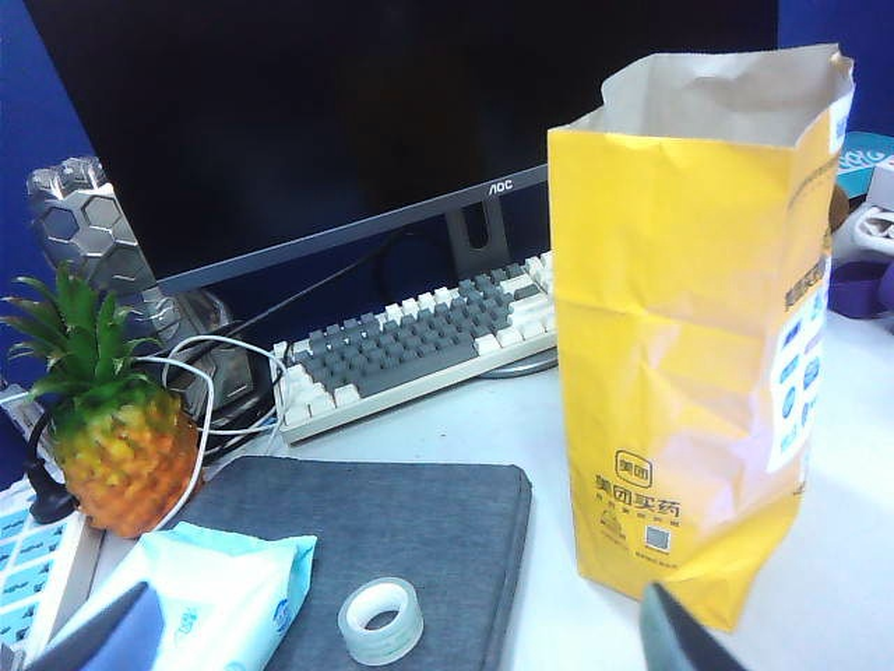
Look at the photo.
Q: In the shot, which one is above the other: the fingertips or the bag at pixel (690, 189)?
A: the bag at pixel (690, 189)
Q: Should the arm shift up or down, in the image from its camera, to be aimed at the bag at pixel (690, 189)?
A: up
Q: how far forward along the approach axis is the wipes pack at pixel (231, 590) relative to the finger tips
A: around 192 mm
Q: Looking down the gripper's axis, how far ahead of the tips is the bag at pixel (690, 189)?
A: around 168 mm
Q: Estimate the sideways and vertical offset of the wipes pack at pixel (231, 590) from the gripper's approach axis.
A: 127 mm left, 235 mm down
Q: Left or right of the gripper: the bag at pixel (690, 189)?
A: right
